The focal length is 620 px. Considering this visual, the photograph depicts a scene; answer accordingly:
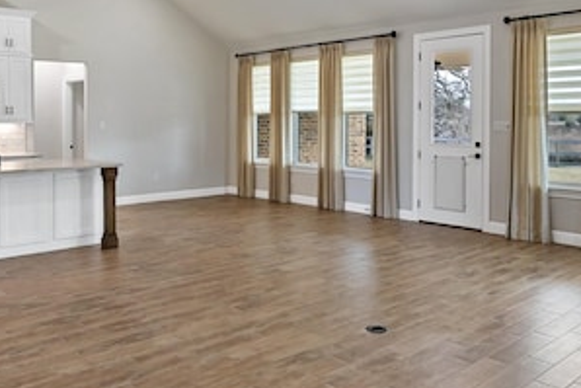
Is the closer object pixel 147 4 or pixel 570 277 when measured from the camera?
pixel 570 277

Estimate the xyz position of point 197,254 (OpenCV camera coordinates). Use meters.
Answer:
(-0.92, 0.57, 6.13)

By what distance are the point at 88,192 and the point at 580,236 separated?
5.16 meters

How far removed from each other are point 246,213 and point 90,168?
9.74ft

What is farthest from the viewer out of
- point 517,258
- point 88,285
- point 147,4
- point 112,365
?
point 147,4

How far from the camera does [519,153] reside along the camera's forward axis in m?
6.89

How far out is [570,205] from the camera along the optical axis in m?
6.73

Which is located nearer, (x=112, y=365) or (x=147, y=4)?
(x=112, y=365)

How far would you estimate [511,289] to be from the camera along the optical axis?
5.00 meters

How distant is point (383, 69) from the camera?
824 cm

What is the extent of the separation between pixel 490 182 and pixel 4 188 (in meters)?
5.30

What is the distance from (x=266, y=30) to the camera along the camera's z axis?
958 cm

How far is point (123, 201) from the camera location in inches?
372

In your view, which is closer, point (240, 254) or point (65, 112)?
point (240, 254)

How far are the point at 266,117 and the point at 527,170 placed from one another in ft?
15.4

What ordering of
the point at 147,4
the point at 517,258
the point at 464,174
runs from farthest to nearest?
the point at 147,4 → the point at 464,174 → the point at 517,258

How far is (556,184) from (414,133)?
75.6 inches

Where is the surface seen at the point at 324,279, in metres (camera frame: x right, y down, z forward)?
(0.27, 0.68, 5.23)

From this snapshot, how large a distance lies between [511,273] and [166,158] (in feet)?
20.0

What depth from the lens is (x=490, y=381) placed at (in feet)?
10.9

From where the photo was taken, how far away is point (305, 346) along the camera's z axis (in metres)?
3.77

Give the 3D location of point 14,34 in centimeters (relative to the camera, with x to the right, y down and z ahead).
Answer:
(-370, -215, 791)

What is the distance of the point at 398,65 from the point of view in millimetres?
8191
